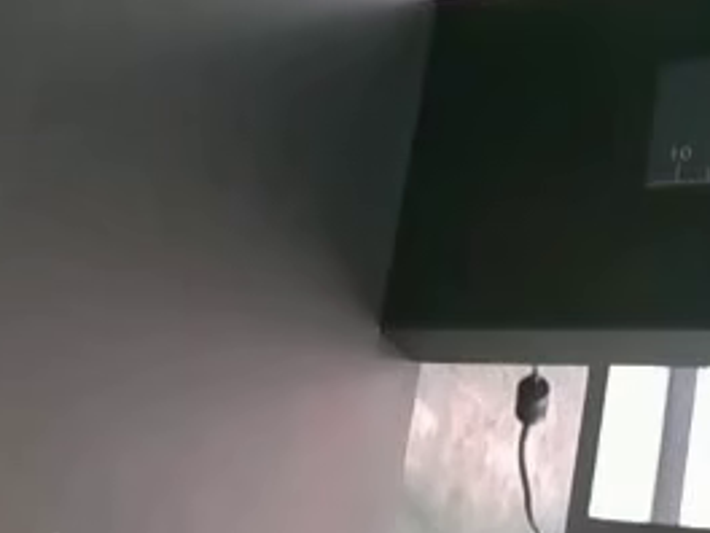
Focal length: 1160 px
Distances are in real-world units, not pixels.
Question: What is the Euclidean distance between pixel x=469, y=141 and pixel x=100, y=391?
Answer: 182 millimeters

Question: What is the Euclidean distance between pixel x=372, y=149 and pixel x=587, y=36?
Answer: 77 millimeters

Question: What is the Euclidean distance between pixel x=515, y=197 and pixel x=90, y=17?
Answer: 167 millimeters

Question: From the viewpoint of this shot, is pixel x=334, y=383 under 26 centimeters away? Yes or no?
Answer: no

